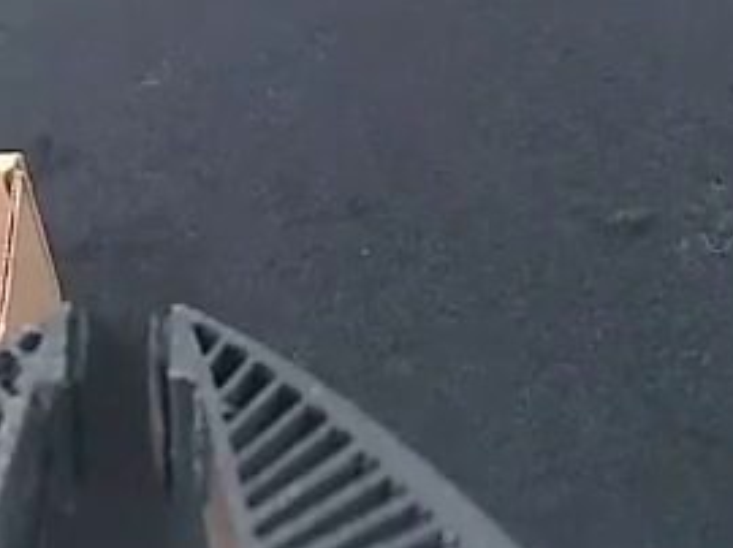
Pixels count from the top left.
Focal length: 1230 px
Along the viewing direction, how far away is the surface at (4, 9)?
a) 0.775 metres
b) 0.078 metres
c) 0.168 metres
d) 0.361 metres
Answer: d)
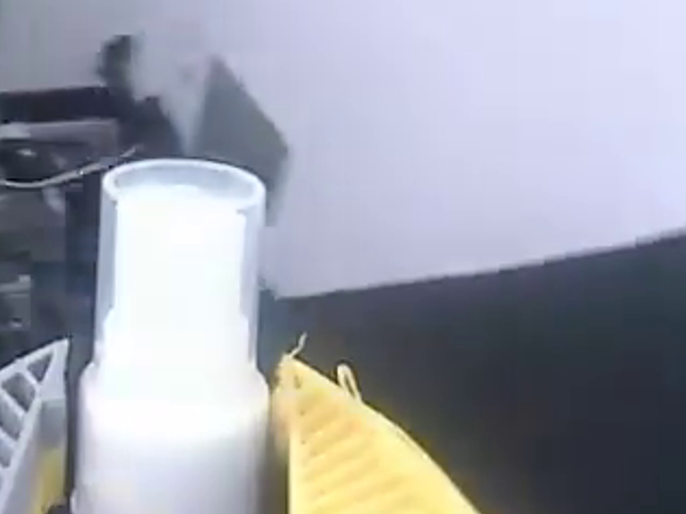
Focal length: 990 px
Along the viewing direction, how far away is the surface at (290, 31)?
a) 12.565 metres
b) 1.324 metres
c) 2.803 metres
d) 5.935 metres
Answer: b)
